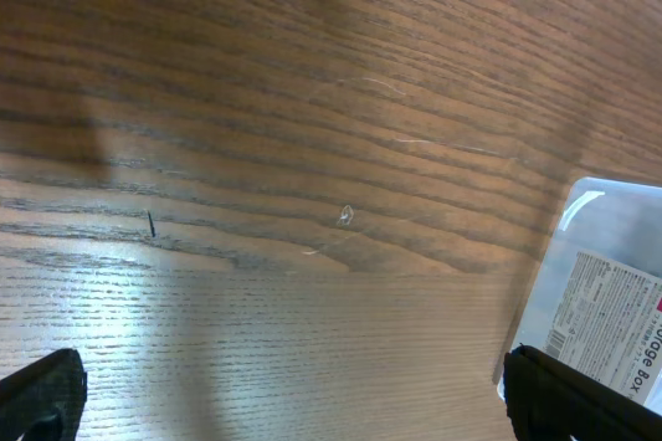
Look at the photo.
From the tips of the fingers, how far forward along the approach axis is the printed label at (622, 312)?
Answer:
Roughly 3.8 inches
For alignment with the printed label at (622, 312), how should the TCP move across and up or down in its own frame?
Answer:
6.4 inches right, then 2.4 inches down
